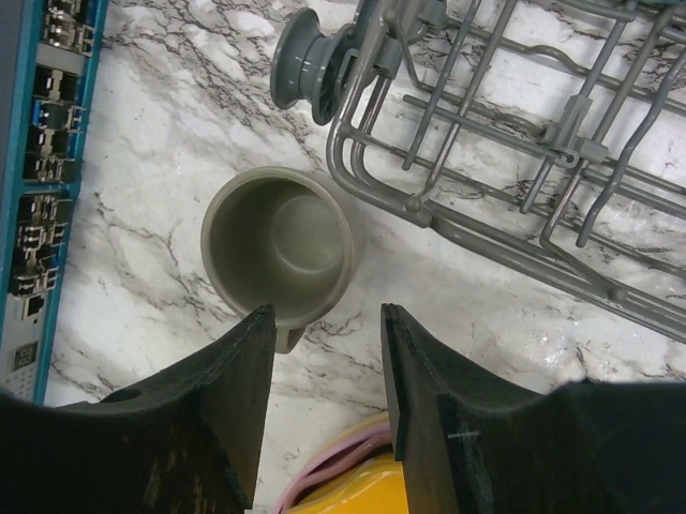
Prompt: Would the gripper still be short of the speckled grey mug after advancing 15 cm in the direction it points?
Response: No.

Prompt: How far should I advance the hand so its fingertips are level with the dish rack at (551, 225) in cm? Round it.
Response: 5 cm.

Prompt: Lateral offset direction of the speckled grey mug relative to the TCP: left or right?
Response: Left.

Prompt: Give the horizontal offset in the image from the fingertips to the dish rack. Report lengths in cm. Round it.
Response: Right by 10 cm.

